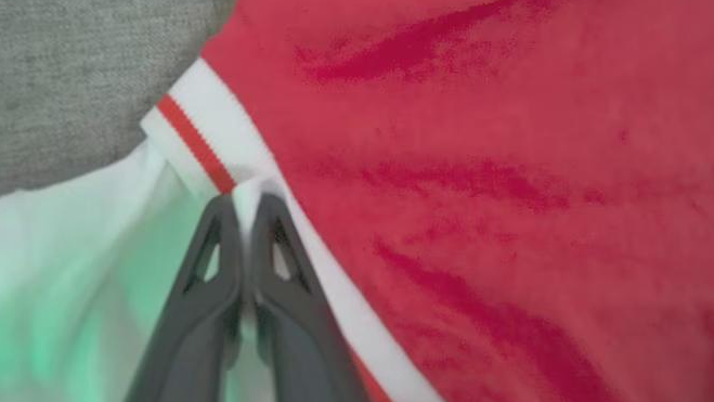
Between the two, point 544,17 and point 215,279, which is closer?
point 215,279

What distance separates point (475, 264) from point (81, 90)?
111 millimetres

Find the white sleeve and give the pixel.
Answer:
[41,288]

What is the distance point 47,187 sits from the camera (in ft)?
0.347

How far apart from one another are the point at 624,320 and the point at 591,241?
2.4 cm

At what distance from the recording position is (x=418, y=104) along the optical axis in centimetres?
14.6

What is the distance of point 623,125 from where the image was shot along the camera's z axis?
17.7 centimetres

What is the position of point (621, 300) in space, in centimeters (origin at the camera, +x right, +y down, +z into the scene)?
(7.4, 2.8, 17.3)

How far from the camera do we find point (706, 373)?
189 millimetres

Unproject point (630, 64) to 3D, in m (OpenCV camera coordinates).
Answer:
(0.085, -0.044, 0.181)

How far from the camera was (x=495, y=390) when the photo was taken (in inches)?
5.97

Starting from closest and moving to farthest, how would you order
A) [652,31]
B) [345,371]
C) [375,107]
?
[345,371]
[375,107]
[652,31]

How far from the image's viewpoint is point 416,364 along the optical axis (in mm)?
143

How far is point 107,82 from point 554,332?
13.3 cm

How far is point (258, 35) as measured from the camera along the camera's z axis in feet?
0.407

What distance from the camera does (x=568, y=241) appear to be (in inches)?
6.57

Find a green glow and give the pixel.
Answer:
(20, 352)

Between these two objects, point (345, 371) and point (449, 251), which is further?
point (449, 251)
